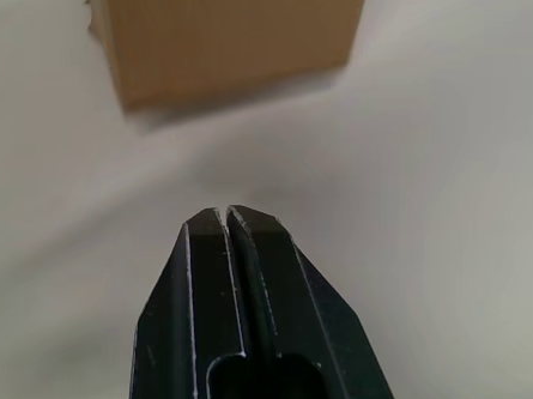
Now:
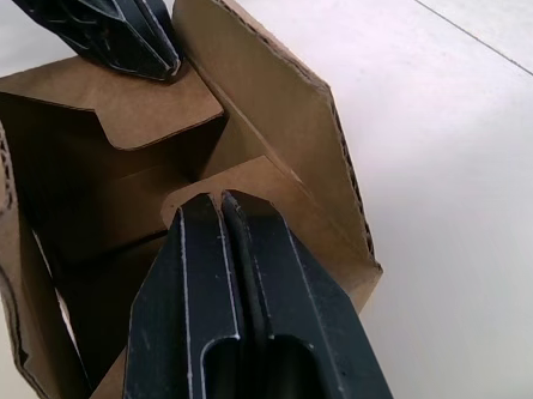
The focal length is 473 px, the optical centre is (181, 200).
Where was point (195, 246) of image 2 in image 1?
on the gripper
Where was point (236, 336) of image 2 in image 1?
on the gripper
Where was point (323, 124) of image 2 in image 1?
moved
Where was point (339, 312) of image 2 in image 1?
on the gripper
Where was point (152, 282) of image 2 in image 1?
on the gripper
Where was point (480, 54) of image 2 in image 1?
out of view
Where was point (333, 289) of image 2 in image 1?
on the gripper
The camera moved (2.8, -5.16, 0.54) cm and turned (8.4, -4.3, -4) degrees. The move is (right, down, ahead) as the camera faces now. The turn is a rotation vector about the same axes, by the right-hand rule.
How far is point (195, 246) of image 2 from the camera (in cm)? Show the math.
Same point in image 1: it moves with the camera, so can't triangulate
Depth: about 7.2 cm
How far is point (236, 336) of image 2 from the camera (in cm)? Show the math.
Same point in image 1: it moves with the camera, so can't triangulate
Depth: about 5.9 cm
